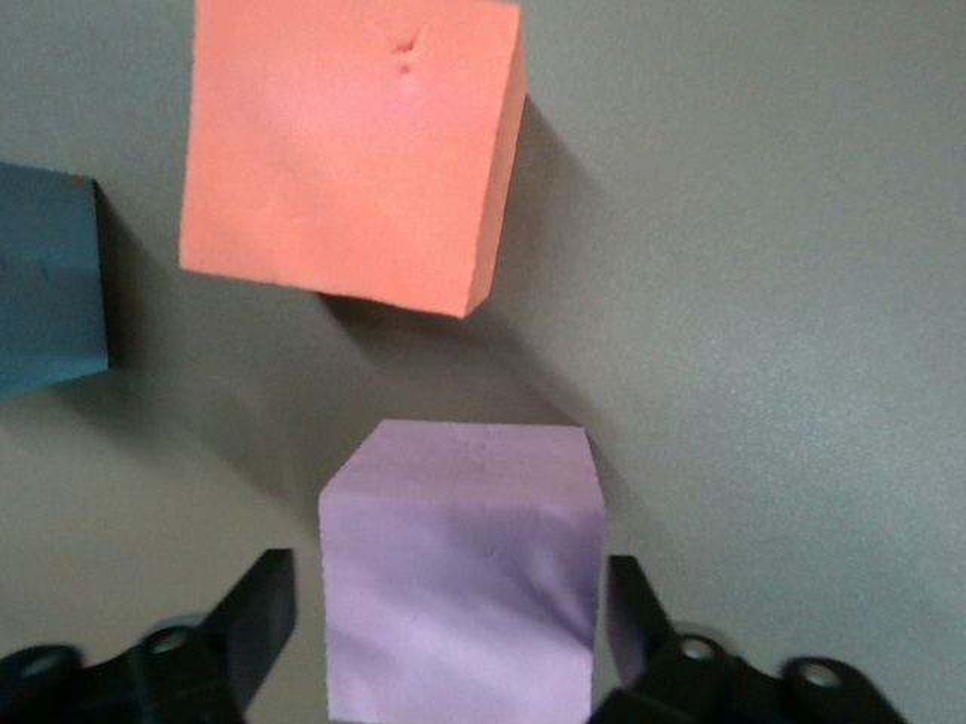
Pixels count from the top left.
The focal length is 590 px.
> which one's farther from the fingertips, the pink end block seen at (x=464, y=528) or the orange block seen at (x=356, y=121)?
The orange block
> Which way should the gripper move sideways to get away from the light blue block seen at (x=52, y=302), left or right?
Right
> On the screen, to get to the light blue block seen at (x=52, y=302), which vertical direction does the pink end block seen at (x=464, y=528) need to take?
Up
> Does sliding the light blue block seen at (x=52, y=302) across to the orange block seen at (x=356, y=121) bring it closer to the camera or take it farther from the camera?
Closer
